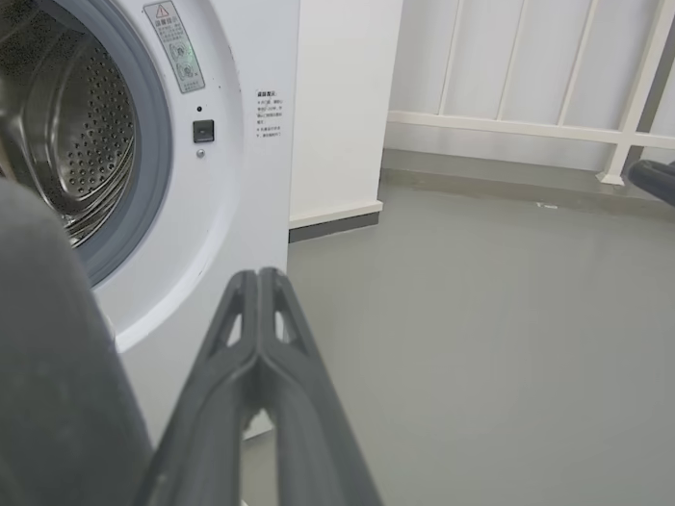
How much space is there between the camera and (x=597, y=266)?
1314mm

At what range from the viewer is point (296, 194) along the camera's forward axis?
4.158 ft

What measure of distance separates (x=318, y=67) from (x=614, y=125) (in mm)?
1073

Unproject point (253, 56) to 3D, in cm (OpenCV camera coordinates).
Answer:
(-8.0, -18.6, 44.0)

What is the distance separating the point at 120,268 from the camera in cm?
47.3

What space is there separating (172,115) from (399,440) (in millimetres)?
586

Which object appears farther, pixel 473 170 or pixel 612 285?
pixel 473 170

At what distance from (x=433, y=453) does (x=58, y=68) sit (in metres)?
0.82

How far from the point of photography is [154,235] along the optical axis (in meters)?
0.48

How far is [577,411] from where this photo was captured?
848 mm

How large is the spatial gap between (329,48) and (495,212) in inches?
30.48

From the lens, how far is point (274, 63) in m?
0.45

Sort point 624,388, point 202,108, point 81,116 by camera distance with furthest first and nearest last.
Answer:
point 624,388, point 81,116, point 202,108

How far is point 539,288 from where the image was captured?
1.20 meters

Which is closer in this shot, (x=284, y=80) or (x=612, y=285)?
(x=284, y=80)

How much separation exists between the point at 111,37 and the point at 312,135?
862 millimetres

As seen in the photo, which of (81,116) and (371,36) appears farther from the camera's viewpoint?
(371,36)

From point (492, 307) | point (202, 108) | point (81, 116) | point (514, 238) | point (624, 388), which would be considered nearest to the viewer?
point (202, 108)

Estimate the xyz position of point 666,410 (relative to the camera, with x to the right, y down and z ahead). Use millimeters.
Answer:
(557, 269, 872)

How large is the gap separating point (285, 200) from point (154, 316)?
0.645 ft

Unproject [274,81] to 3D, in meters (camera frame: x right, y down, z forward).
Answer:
(-0.062, -0.169, 0.462)

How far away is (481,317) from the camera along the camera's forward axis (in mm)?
1069

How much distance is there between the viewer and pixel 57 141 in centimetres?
70.5
